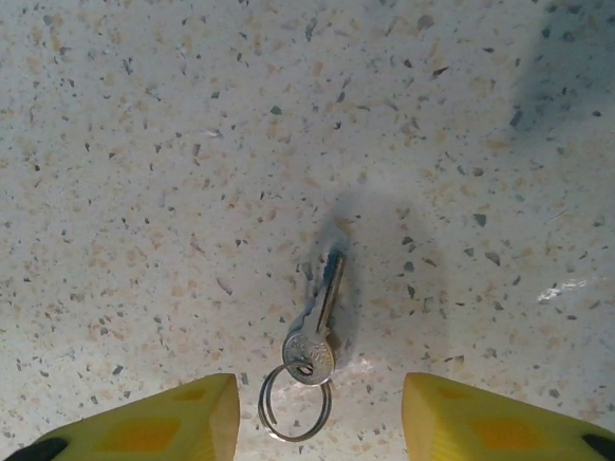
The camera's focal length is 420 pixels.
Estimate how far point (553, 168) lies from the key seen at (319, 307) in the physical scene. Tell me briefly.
The key seen at (319, 307) and point (553, 168) sit about 66mm from each other.
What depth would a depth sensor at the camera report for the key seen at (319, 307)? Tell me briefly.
The distance from the camera to the key seen at (319, 307) is 113mm.
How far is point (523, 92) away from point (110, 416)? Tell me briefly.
The Euclidean distance from point (523, 92) to point (110, 416) measures 106mm.
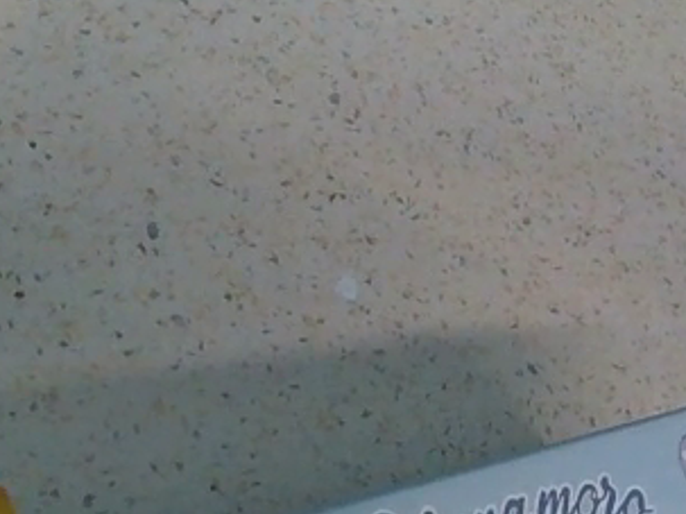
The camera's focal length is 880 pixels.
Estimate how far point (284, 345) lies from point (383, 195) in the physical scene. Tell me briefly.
Point (383, 195) and point (284, 345) sit about 68mm from each other.
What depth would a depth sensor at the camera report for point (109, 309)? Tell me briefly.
The distance from the camera to point (109, 309) is 255mm.
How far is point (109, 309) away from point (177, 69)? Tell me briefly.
The Euclidean distance from point (109, 309) to point (177, 69) measures 85mm.
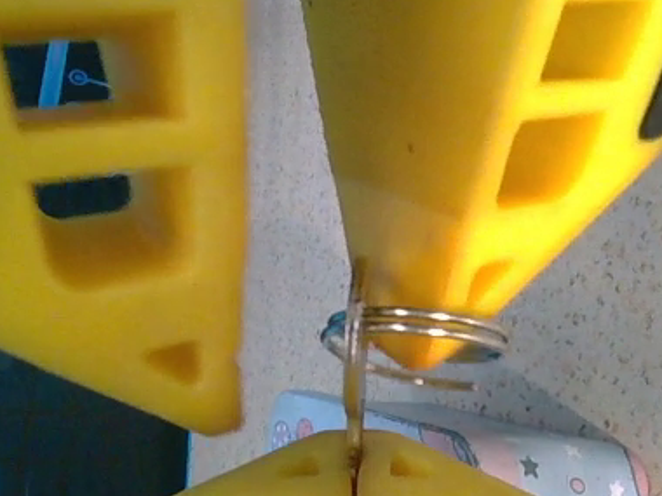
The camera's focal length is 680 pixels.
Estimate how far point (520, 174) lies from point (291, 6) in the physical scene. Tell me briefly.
Point (291, 6) and point (520, 174) sit about 519mm from each other.
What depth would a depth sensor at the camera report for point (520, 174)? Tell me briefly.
The distance from the camera to point (520, 174) is 65mm.
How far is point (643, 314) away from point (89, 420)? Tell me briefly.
The Euclidean distance from point (643, 314) to point (89, 420) measures 498mm.
